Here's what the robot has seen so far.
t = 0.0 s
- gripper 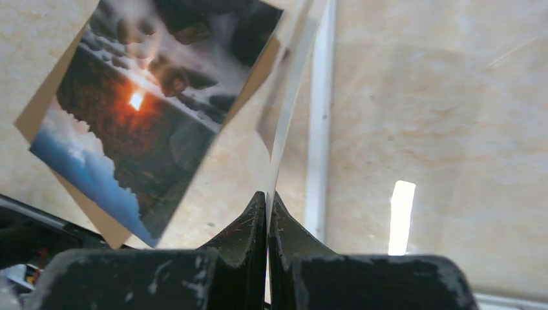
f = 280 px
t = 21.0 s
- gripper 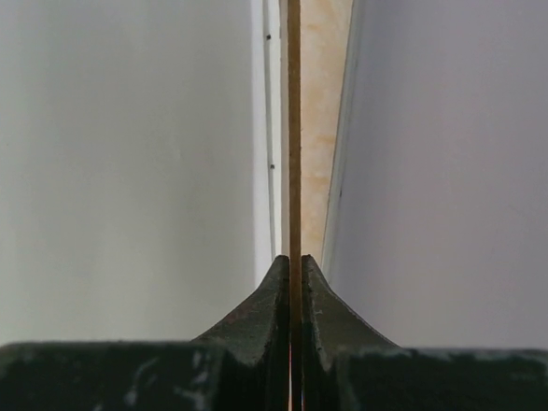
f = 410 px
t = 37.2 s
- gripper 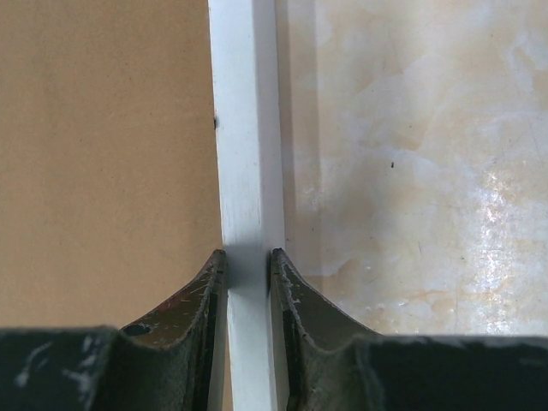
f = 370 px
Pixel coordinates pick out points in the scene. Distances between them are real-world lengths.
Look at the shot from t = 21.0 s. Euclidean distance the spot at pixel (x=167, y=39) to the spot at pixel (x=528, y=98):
14.0 inches.
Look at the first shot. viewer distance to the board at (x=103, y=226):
17.4 inches.
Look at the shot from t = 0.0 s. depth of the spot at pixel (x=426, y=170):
13.3 inches.
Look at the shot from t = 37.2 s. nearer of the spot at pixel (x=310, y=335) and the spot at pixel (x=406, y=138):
The spot at pixel (x=310, y=335).
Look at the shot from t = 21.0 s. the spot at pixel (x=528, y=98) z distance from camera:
15.3 inches.
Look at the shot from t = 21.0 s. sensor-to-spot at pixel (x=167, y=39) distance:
14.5 inches.
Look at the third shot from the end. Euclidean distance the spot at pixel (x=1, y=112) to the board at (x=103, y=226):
11.8 inches.
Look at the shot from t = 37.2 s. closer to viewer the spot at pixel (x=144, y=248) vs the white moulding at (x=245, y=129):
The white moulding at (x=245, y=129).
